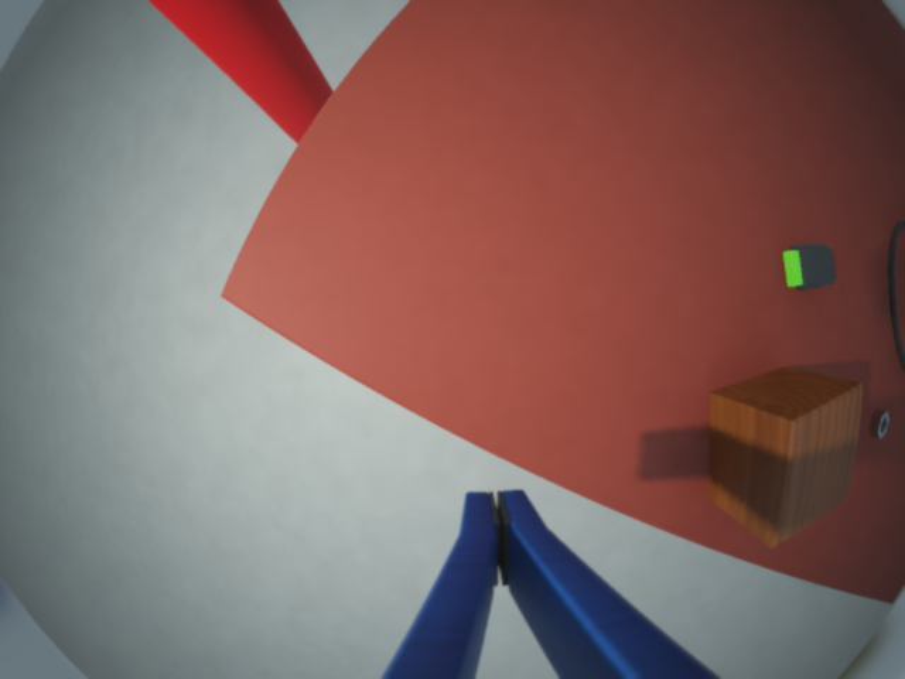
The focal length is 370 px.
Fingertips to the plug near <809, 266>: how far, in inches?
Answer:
~8.1 in.
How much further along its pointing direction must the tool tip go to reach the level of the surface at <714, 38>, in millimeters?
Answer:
~48 mm.
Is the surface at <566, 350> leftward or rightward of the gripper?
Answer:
Right.
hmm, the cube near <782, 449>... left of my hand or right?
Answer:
Right.
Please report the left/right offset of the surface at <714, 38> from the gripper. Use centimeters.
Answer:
14.7 cm right.
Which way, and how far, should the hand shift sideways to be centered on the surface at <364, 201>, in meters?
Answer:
0.049 m left.
